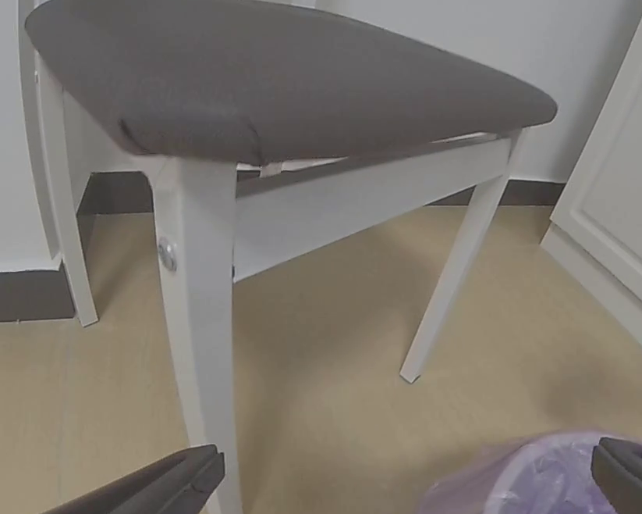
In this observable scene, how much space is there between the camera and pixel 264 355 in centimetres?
58.9

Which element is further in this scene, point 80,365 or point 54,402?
point 80,365

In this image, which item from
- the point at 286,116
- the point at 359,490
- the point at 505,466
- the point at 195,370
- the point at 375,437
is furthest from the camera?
the point at 375,437

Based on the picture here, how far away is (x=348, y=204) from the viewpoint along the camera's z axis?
8.69 inches

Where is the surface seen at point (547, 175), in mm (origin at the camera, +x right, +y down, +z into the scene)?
(712, -264, 1142)

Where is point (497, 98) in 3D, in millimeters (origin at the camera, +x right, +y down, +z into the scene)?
(113, -105, 238)

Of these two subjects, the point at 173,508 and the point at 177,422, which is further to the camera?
the point at 177,422

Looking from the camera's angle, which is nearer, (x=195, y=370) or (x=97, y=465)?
(x=195, y=370)

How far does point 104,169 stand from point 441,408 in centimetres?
72.9

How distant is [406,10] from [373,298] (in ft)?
1.88

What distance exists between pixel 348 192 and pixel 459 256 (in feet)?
0.92

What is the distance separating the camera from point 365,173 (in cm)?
21.9

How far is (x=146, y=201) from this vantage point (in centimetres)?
81.0

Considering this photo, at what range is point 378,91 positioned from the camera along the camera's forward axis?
6.38 inches

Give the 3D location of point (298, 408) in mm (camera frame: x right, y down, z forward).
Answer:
(-34, 201, 525)

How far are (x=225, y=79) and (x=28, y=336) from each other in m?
0.59

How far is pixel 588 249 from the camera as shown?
0.83 metres

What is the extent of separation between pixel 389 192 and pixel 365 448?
37.7cm

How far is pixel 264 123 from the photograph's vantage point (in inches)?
4.84

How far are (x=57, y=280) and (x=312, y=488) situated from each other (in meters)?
0.43

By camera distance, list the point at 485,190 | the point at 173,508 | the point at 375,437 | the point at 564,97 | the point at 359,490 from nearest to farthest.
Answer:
the point at 173,508
the point at 485,190
the point at 359,490
the point at 375,437
the point at 564,97

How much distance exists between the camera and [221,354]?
20.8 cm

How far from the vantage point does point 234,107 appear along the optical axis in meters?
0.12
